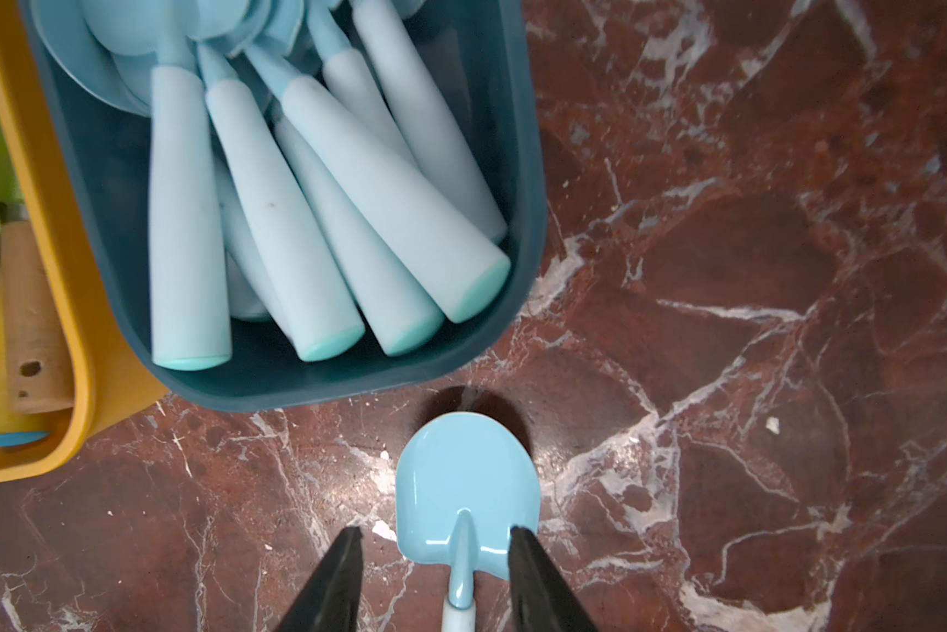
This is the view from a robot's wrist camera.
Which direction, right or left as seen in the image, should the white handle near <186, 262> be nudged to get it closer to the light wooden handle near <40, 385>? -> left
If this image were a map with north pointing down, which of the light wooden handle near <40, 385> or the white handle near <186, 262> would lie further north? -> the light wooden handle
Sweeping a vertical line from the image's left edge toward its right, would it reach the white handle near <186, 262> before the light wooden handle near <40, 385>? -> no
